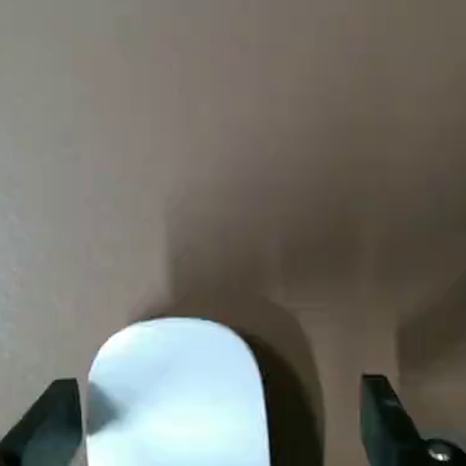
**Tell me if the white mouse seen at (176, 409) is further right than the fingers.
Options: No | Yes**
No

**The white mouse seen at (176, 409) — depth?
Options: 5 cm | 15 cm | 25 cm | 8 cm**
15 cm

